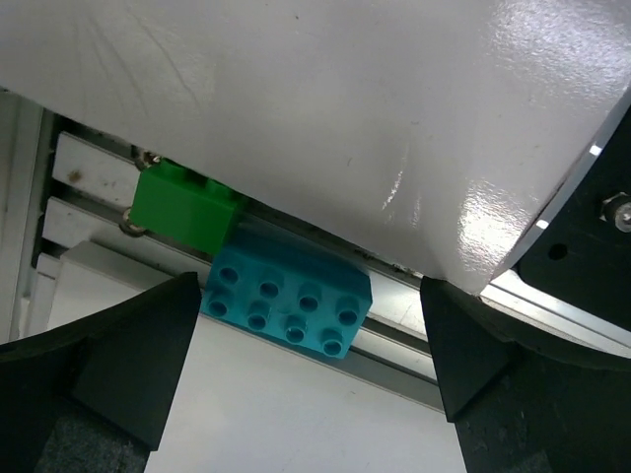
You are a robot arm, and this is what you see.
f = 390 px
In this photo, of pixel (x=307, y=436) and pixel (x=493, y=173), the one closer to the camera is pixel (x=493, y=173).
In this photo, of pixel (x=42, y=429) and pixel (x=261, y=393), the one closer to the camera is pixel (x=42, y=429).
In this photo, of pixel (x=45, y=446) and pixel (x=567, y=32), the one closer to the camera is pixel (x=45, y=446).
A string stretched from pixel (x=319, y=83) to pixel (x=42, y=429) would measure 4.0 inches.
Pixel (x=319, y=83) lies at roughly 4.4 inches from the camera.
